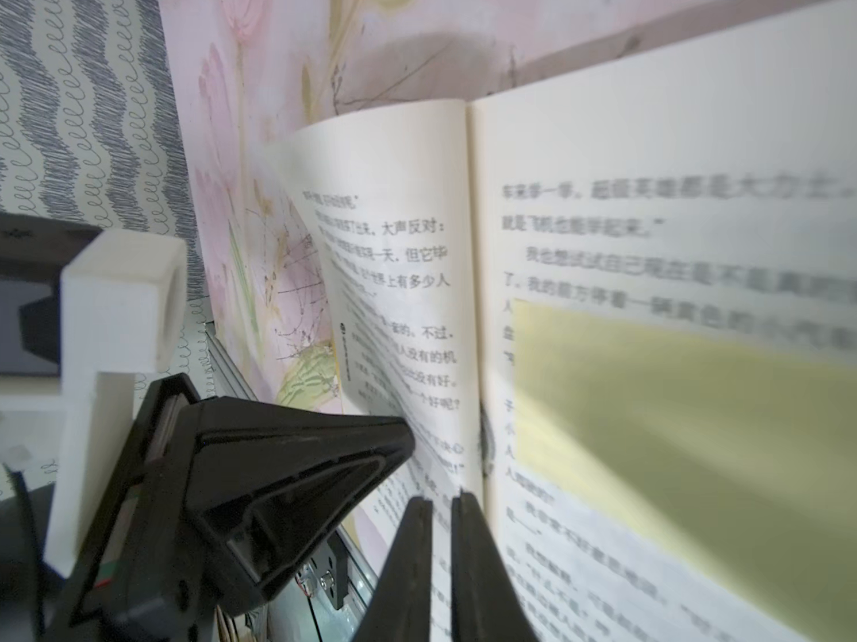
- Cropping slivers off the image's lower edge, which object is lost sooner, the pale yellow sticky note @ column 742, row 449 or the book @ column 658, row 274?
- The pale yellow sticky note
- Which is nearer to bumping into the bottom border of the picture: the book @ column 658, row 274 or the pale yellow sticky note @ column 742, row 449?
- The pale yellow sticky note
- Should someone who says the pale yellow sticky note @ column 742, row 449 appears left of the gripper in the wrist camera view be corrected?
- Yes
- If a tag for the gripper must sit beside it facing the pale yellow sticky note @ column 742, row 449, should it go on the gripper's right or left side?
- Right
